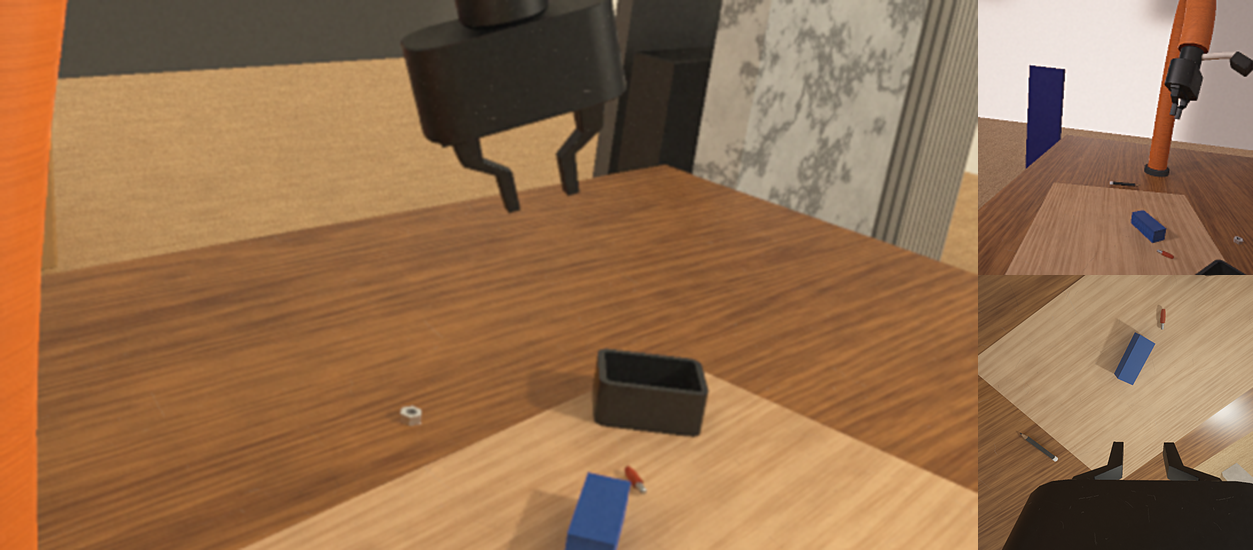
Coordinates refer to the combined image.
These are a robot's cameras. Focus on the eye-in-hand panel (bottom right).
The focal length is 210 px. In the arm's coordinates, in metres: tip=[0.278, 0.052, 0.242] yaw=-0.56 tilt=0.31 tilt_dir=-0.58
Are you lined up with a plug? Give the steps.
Plug: pixel (1163, 318)
Spot straight below the gripper: (1092, 361)
Offset right in the image ~ 0.123 m
Offset up in the image ~ 0.065 m
Image right, in the arm's axes = (cos(yaw), sin(yaw)) = (cos(-0.56), sin(-0.56)) = (0.847, -0.531)
Image up, in the arm's axes = (-sin(yaw), cos(yaw)) = (0.531, 0.847)
Move = offset right * image right + offset up * image up = 0.123 * (0.847, -0.531) + 0.065 * (0.531, 0.847) = (0.139, -0.010) m
Goal = tip + move = (0.278, 0.052) + (0.139, -0.010) = (0.417, 0.042) m
Distance to move = sqrt(0.139**2 + (-0.010)**2) = 0.139 m
Lined up (within 0.02 m)? 0.139 >= 0.02, so no
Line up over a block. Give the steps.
Block: pixel (1134, 358)
Spot straight below the gripper: (1092, 361)
Offset right in the image ~ 0.066 m
Offset up in the image ~ 0.006 m
Image right, in the arm's axes = (cos(yaw), sin(yaw)) = (cos(-0.56), sin(-0.56)) = (0.847, -0.531)
Image up, in the arm's axes = (-sin(yaw), cos(yaw)) = (0.531, 0.847)
Move = offset right * image right + offset up * image up = 0.066 * (0.847, -0.531) + 0.006 * (0.531, 0.847) = (0.059, -0.030) m
Goal = tip + move = (0.278, 0.052) + (0.059, -0.030) = (0.337, 0.022) m
Distance to move = sqrt(0.059**2 + (-0.030)**2) = 0.066 m
Lined up to begin with (within 0.02 m)? 0.066 >= 0.02, so no
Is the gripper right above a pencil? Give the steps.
Pencil: pixel (1040, 447)
Spot straight below the gripper: (1092, 361)
Offset right in the image ~ -0.115 m
Offset up in the image ~ -0.156 m
Image right, in the arm's axes = (cos(yaw), sin(yaw)) = (cos(-0.56), sin(-0.56)) = (0.847, -0.531)
Image up, in the arm's axes = (-sin(yaw), cos(yaw)) = (0.531, 0.847)
Move = offset right * image right + offset up * image up = -0.115 * (0.847, -0.531) + (-0.156) * (0.531, 0.847) = (-0.180, -0.071) m
Goal = tip + move = (0.278, 0.052) + (-0.180, -0.071) = (0.098, -0.019) m
Distance to move = sqrt((-0.180)**2 + (-0.071)**2) = 0.193 m
Lined up (within 0.02 m)? 0.193 >= 0.02, so no
